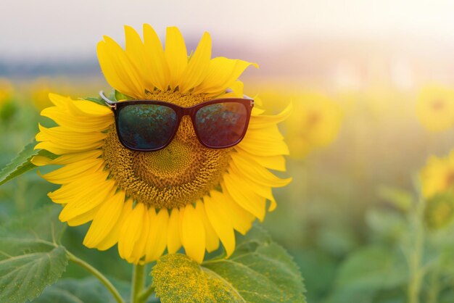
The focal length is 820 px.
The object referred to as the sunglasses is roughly 5 inches long.
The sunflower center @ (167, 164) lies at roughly 35 inches from the camera.
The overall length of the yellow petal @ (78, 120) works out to 3 inches.
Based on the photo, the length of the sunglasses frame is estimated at 5 inches.
